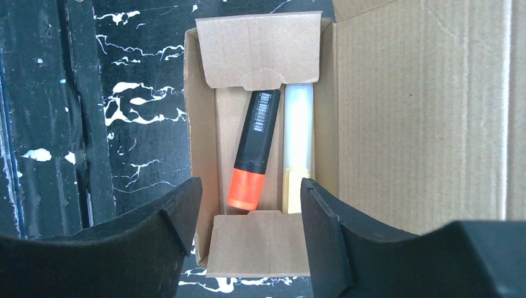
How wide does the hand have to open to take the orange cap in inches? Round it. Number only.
1
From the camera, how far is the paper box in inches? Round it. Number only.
6
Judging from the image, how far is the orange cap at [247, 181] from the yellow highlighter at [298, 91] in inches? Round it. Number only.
3
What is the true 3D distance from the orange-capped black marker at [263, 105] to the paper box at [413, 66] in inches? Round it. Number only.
4
